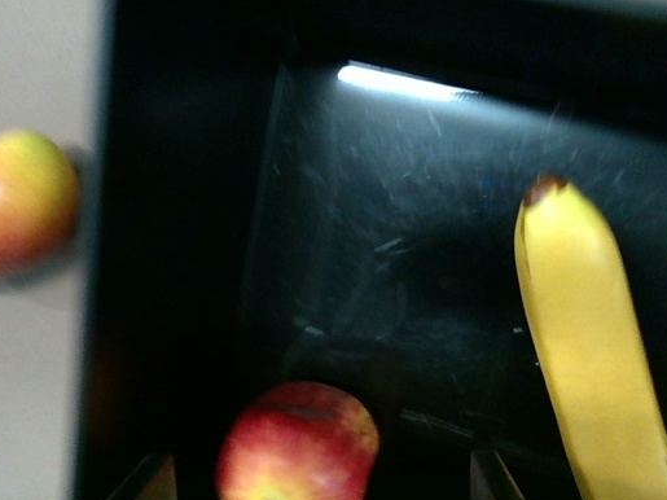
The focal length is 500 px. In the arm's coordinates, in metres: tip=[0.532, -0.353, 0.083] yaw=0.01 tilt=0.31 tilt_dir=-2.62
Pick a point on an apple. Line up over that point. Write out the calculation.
Apple: at (298, 466)
Spot straight below the gripper: (385, 356)
Gap right in the image ~ -0.023 m
Gap up in the image ~ -0.025 m
Image right, in the arm's axes = (cos(yaw), sin(yaw)) = (cos(0.01), sin(0.01)) = (1.000, 0.010)
Image up, in the arm's axes = (-sin(yaw), cos(yaw)) = (-0.010, 1.000)
Move = gap right * image right + gap up * image up = -0.023 * (1.000, 0.010) + (-0.025) * (-0.010, 1.000) = (-0.023, -0.025) m
Goal = tip + move = (0.532, -0.353) + (-0.023, -0.025) = (0.509, -0.378) m
Distance to move = sqrt((-0.023)**2 + (-0.025)**2) = 0.034 m
Lined up already (within 0.02 m)? 0.034 >= 0.02, so no
